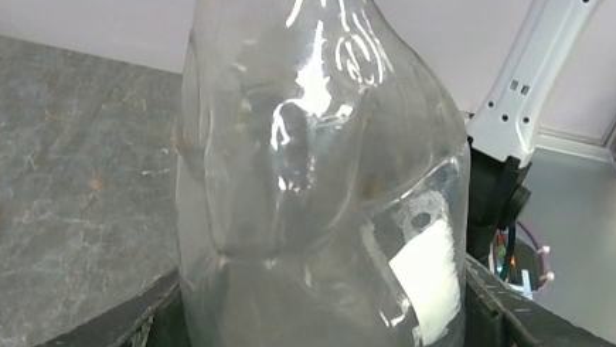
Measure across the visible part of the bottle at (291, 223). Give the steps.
Actual size ~ 5.4 cm
Endpoints: (179, 223), (465, 223)
Apparent size = 465 - 179 = 286 px
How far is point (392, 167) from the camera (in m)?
0.096
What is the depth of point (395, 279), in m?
0.098
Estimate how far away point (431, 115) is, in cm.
9.8
